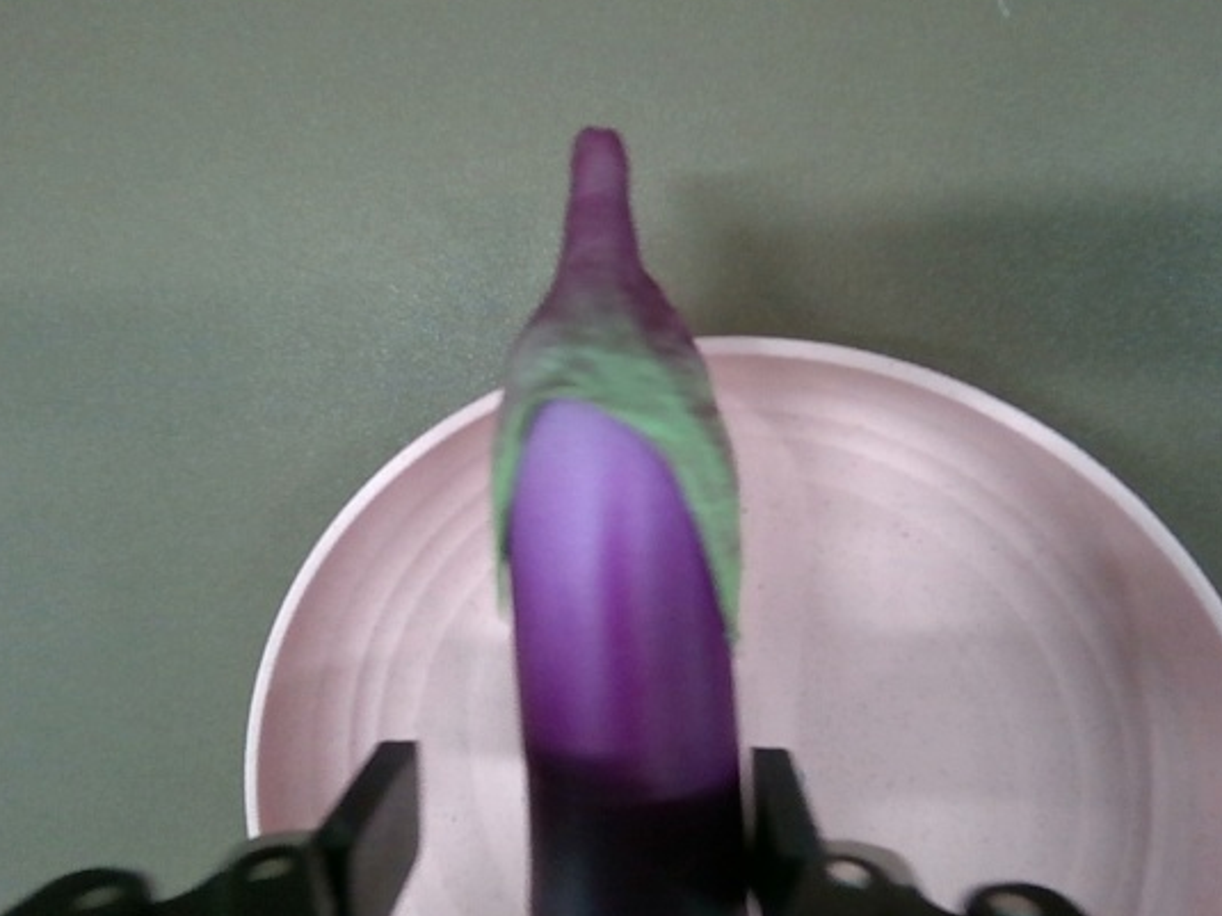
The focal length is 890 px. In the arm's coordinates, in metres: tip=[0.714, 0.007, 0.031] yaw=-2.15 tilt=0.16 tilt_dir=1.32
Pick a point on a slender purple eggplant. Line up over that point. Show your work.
Slender purple eggplant: pixel (613, 706)
Where the gripper would land: (582, 821)
Gap right in the image ≈ 0.013 m
Gap up in the image ≈ 0.038 m
Image right, in the arm's axes = (cos(yaw), sin(yaw)) = (cos(-2.15), sin(-2.15)) = (-0.547, -0.837)
Image up, in the arm's axes = (-sin(yaw), cos(yaw)) = (0.837, -0.547)
Move = gap right · image right + gap up · image up = 0.013 · (-0.547, -0.837) + 0.038 · (0.837, -0.547) = (0.025, -0.032) m
Target = tip + move = (0.714, 0.007) + (0.025, -0.032) = (0.739, -0.025) m
Distance to move = √(0.025² + (-0.032)²) = 0.041 m
Lined up already (within 0.02 m)? 0.041 ≥ 0.02, so no
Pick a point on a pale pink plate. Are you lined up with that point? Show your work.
Pale pink plate: pixel (997, 659)
Where the gripper would land: (582, 821)
Gap right in the image ≈ 0.077 m
Gap up in the image ≈ 0.027 m
Image right, in the arm's axes = (cos(yaw), sin(yaw)) = (cos(-2.15), sin(-2.15)) = (-0.547, -0.837)
Image up, in the arm's axes = (-sin(yaw), cos(yaw)) = (0.837, -0.547)
Move = gap right · image right + gap up · image up = 0.077 · (-0.547, -0.837) + 0.027 · (0.837, -0.547) = (-0.020, -0.079) m
Target = tip + move = (0.714, 0.007) + (-0.020, -0.079) = (0.694, -0.072) m
Distance to move = √((-0.020)² + (-0.079)²) = 0.081 m
Lined up (within 0.02 m)? 0.081 ≥ 0.02, so no
